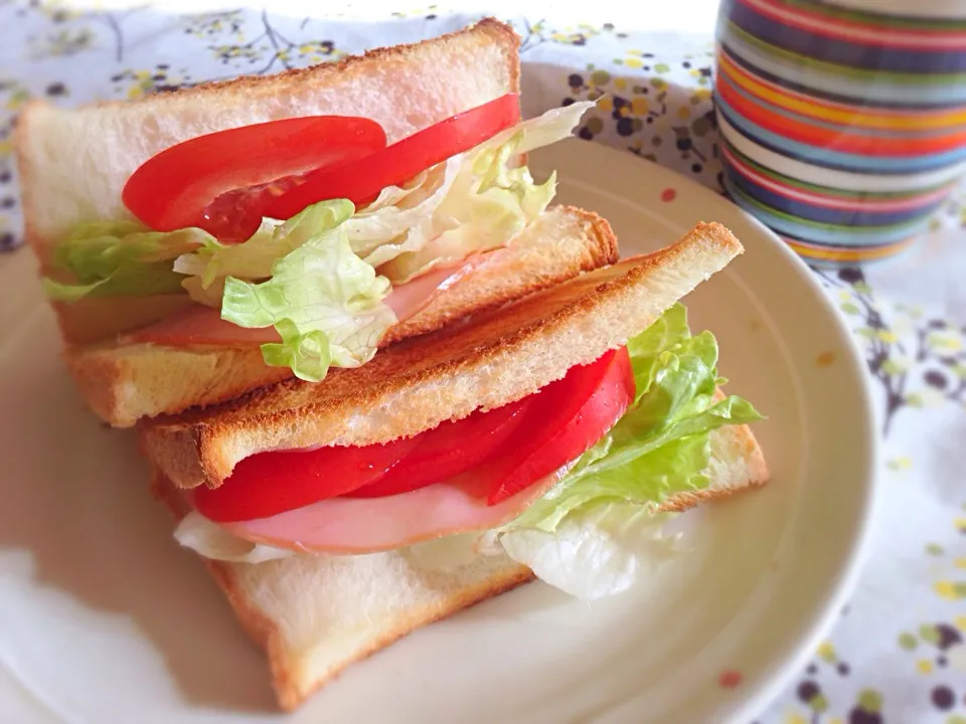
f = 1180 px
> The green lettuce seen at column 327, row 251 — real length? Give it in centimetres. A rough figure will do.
10 centimetres
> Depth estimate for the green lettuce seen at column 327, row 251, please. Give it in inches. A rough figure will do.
9 inches
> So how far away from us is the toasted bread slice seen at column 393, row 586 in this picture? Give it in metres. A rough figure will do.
0.25 metres
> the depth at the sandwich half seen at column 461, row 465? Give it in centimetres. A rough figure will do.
24 centimetres
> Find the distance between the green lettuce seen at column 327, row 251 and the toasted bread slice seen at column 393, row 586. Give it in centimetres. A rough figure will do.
7 centimetres
